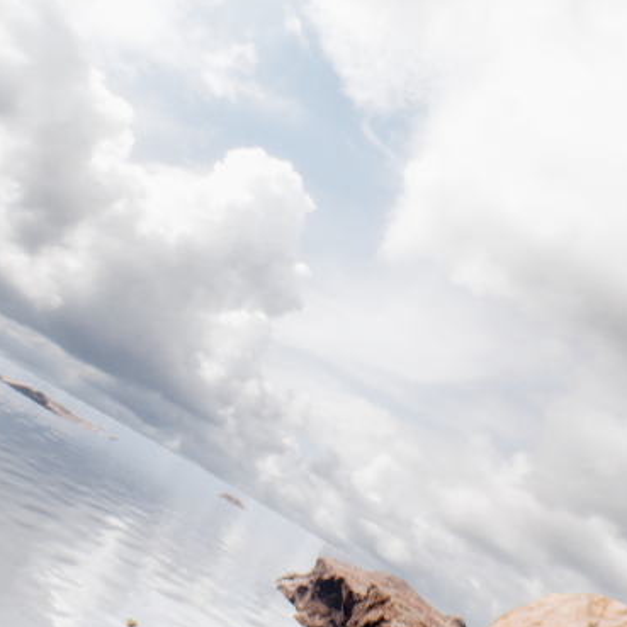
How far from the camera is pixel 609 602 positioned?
44.0 m

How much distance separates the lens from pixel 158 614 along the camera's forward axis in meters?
80.7

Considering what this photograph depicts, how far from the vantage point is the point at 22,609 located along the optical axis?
196 feet

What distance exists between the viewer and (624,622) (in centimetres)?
4136
